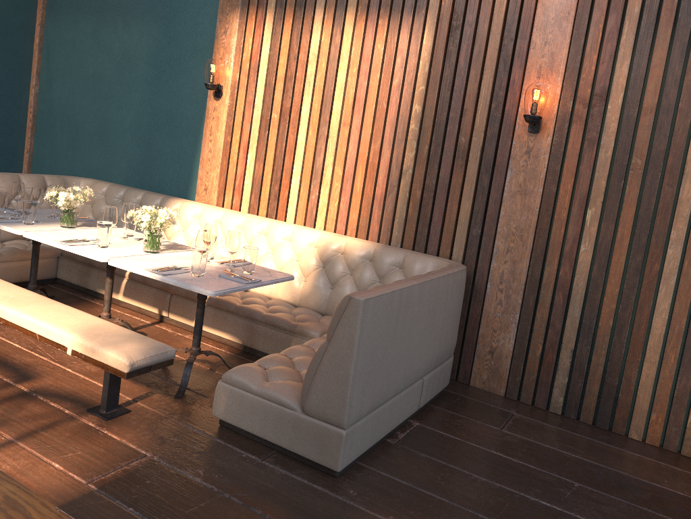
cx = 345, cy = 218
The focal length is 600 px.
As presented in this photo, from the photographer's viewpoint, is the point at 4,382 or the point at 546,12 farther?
the point at 546,12

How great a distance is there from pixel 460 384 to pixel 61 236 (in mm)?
2866

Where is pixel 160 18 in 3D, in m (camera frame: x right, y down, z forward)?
(-1.75, -1.90, 5.65)

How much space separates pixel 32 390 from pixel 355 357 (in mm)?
1786

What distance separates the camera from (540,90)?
12.3ft

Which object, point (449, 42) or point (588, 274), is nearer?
point (588, 274)

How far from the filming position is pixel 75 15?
20.5 ft

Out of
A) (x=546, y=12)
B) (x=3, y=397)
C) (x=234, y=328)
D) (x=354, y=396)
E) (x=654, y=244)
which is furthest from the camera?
(x=234, y=328)

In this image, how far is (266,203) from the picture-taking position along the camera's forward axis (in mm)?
5013

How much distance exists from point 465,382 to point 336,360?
6.00 feet

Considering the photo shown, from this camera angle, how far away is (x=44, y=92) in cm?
652

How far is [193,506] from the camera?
2.38 meters

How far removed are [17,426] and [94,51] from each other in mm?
4403

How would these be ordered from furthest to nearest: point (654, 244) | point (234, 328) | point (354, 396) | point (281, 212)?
1. point (281, 212)
2. point (234, 328)
3. point (654, 244)
4. point (354, 396)

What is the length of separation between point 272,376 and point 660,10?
3136 millimetres

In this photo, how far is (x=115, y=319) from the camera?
402 centimetres

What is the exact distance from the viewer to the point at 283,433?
283cm

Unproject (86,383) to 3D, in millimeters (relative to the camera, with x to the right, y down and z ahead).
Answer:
(-1446, 915, 3328)

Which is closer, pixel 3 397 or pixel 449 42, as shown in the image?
pixel 3 397

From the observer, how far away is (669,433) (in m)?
3.59

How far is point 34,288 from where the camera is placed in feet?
14.5

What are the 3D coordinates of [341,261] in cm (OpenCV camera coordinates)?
(-3, 31, 440)

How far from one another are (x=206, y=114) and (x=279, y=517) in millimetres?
3757
